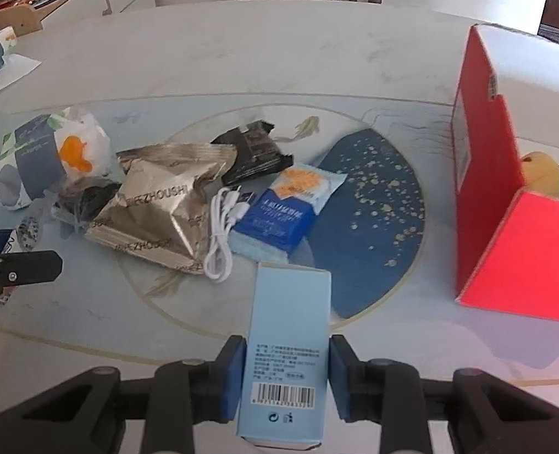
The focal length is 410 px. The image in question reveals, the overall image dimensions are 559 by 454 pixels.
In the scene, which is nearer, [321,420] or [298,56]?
[321,420]

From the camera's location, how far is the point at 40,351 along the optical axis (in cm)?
24.7

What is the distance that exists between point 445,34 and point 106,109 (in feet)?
1.52

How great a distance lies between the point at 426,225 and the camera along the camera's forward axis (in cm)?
29.5

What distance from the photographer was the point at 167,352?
0.803ft

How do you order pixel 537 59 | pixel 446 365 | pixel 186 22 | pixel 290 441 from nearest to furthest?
1. pixel 290 441
2. pixel 446 365
3. pixel 537 59
4. pixel 186 22

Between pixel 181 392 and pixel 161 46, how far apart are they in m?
0.55

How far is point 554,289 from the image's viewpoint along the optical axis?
0.21 m

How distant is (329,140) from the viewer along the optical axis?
0.36m

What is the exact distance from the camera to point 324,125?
0.38m

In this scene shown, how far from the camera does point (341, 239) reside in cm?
29.2

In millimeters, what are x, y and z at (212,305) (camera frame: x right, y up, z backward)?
(-44, -51, -264)

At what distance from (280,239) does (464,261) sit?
0.12 m

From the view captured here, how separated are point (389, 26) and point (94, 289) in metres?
0.51

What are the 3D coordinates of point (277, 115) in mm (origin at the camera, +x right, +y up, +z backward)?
(-2, 109, -392)

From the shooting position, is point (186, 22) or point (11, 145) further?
point (186, 22)

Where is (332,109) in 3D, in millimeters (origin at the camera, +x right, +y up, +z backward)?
(52, 117, -394)

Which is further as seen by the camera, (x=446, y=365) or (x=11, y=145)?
(x=11, y=145)

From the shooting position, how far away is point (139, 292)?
10.75 inches

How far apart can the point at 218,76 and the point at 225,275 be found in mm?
278

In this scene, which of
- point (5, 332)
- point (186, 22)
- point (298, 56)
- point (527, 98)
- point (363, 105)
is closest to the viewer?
point (5, 332)

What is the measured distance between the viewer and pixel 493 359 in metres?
0.23
